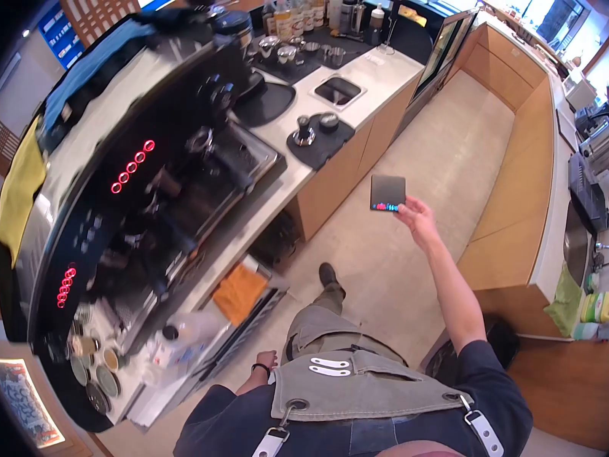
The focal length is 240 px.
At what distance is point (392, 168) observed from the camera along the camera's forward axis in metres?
1.634

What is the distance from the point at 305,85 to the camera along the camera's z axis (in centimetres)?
75.3

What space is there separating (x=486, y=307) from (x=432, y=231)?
0.668 m

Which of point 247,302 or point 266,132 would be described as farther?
point 266,132

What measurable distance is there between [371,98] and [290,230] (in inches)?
29.15

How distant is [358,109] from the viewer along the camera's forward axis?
0.716 m

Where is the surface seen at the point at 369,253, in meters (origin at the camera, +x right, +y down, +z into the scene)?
(0.416, 0.163, 1.452)

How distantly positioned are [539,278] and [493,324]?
37.7cm

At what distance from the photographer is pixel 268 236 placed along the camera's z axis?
1.134 meters

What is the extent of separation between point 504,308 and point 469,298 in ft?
2.050

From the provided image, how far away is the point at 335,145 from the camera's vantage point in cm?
69.3

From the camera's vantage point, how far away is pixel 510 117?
173.6 centimetres

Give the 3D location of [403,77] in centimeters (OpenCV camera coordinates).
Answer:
(40.0, -63.6, 76.7)

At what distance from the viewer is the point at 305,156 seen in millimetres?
679

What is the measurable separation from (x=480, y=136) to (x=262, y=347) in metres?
2.687

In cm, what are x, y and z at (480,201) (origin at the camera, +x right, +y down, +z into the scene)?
(146.4, -23.5, 153.9)

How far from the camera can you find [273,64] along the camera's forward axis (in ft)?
2.597

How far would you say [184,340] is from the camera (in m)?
0.461

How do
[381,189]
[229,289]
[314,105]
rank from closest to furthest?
[381,189]
[229,289]
[314,105]

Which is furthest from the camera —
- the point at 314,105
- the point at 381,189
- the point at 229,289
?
the point at 314,105

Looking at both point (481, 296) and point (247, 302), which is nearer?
point (247, 302)

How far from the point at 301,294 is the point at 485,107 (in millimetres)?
2811
